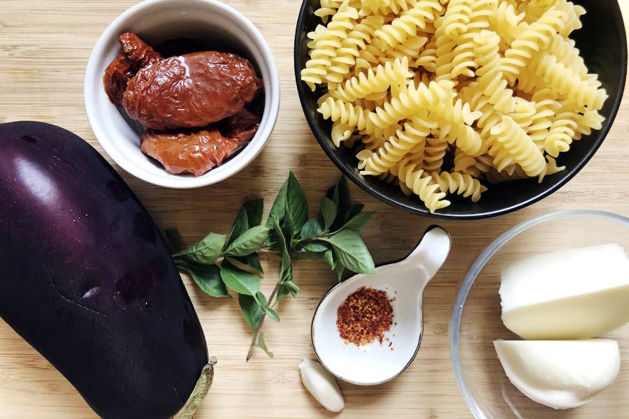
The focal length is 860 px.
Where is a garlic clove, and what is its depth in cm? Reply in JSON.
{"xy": [321, 385], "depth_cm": 40.6}
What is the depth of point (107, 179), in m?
0.380
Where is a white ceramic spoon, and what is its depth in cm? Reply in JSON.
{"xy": [405, 315], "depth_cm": 41.6}
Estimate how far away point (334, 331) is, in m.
0.415
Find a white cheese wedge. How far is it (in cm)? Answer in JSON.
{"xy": [560, 369], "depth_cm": 37.7}
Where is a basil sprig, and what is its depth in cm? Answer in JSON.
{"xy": [279, 240], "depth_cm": 40.2}
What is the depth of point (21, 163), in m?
0.365
